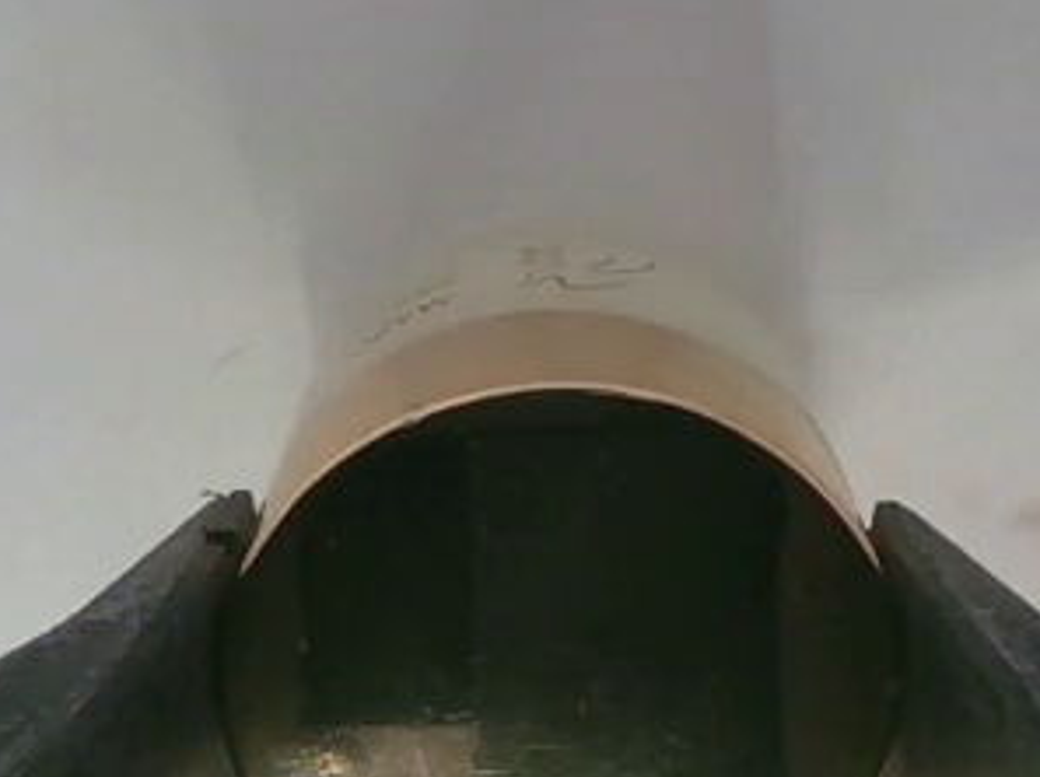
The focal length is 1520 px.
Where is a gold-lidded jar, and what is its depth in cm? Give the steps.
Pixel: (555, 638)
Edges: (238, 768), (836, 469)
Apparent size = √((836 - 238)² + (768 - 469)²) = 669 px
True size ≈ 5.5 cm
Distance = focal length · true size / apparent size = 1520 · 5.5 / 669 = 12.5 cm
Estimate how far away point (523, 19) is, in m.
0.158
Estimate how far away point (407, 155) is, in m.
0.163
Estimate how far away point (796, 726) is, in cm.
12.4
